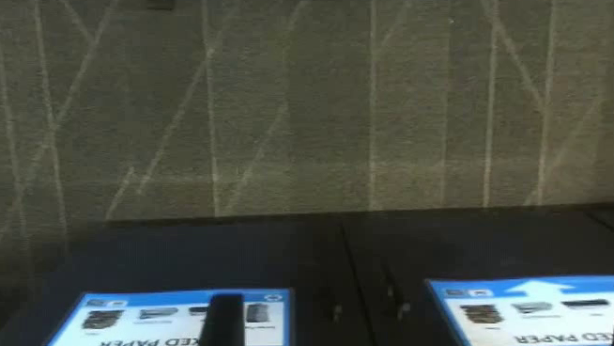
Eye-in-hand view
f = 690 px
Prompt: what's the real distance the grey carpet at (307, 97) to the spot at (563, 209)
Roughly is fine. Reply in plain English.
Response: The direct distance between the grey carpet at (307, 97) and the spot at (563, 209) works out to 0.5 metres.

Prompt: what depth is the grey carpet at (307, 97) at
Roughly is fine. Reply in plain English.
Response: In this image, the depth of the grey carpet at (307, 97) is roughly 1.3 metres.

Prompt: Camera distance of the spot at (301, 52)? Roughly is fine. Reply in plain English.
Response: Relative to the camera, the spot at (301, 52) sits at a depth of 1.3 metres.

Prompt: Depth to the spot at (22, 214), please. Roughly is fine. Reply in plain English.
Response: From the lens, the spot at (22, 214) is about 1.3 metres away.

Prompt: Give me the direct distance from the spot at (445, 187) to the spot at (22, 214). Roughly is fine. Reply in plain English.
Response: From the spot at (445, 187) to the spot at (22, 214) it is 0.8 metres.

